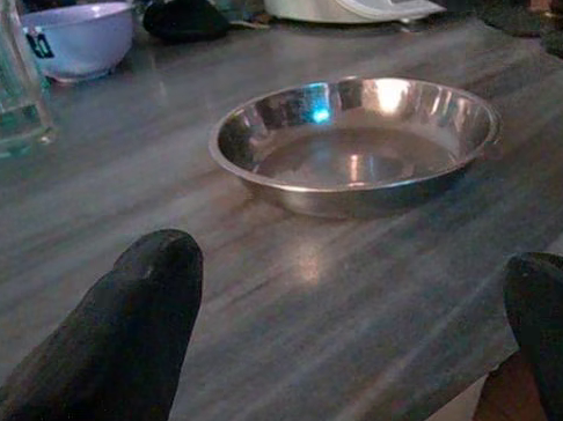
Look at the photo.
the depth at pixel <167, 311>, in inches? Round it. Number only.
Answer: 3
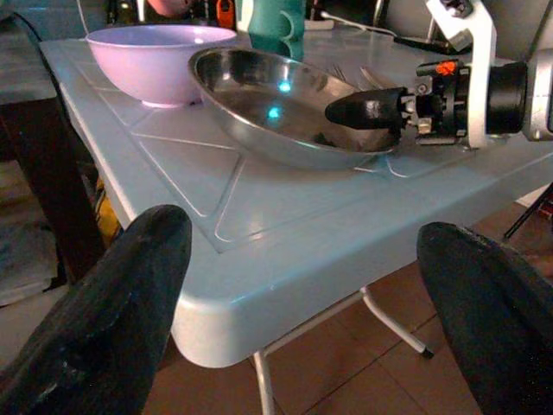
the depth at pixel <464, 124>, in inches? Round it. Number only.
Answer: 10
